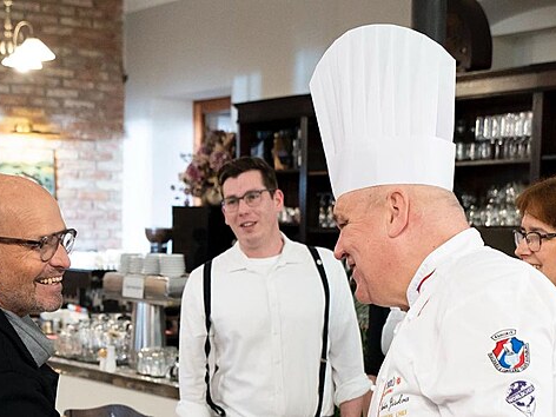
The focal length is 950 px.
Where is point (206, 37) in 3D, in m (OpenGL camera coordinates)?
(-0.63, 1.52, -8.40)

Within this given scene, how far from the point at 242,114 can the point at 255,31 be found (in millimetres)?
977

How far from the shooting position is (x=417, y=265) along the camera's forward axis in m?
1.53

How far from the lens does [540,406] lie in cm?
129

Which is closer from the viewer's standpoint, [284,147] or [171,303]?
[171,303]

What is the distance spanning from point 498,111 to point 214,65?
311cm

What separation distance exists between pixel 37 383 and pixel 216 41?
22.2 ft

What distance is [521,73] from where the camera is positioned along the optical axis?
5392 mm

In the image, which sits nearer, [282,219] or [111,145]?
[282,219]

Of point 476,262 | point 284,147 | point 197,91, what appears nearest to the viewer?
point 476,262

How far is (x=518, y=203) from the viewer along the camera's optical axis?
2445 millimetres

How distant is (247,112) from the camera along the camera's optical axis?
7243mm

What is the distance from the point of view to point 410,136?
165 centimetres

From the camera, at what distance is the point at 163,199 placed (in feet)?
30.3

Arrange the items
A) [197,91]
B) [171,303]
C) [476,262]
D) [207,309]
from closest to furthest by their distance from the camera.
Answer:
[476,262] < [207,309] < [171,303] < [197,91]

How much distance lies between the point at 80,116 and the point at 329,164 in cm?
755

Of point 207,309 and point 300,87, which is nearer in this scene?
point 207,309

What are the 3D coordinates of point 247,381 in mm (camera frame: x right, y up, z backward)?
(-96, -551, -3018)

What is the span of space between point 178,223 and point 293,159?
3.26 ft

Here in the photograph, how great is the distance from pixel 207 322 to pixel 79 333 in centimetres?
160

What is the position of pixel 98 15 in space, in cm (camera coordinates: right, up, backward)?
(-174, 187, -914)

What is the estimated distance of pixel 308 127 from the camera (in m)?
6.77

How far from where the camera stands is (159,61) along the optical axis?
8943 millimetres
